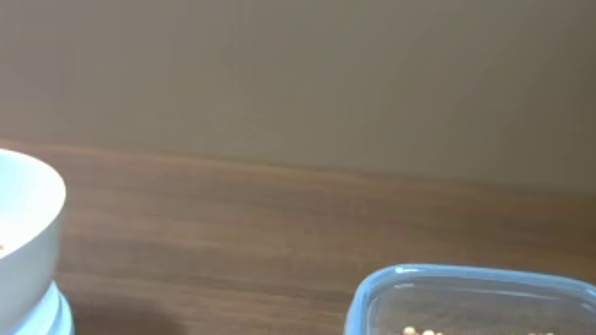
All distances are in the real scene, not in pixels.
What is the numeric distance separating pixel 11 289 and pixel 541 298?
28.2 cm

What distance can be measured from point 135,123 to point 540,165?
440 millimetres

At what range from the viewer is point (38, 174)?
364 mm

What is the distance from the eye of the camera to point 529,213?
0.559 m

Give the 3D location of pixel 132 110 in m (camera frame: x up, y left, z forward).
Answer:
(0.059, 0.172, 0.640)

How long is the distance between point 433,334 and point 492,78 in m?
0.327

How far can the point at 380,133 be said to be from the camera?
2.012 feet

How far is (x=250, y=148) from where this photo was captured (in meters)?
0.640

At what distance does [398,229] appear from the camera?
518 millimetres

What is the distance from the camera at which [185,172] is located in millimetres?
612

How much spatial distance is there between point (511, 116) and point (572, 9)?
0.391ft

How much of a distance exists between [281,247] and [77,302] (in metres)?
0.157

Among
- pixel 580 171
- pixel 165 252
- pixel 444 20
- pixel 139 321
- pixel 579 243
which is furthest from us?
pixel 580 171

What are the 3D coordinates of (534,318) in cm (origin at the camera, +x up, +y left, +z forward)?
(-9.1, -14.2, 32.7)

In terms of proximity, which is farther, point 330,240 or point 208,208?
point 208,208

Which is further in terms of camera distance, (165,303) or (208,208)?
(208,208)

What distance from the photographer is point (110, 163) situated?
623 millimetres

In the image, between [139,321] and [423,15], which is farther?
[423,15]

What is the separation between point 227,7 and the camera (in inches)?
22.92

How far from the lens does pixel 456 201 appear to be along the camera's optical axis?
0.578 meters

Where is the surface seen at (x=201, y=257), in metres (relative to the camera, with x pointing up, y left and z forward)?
(-0.072, 0.075, 0.468)

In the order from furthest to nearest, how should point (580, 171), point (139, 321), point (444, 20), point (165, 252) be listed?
point (580, 171)
point (444, 20)
point (165, 252)
point (139, 321)

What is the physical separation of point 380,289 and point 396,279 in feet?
0.041
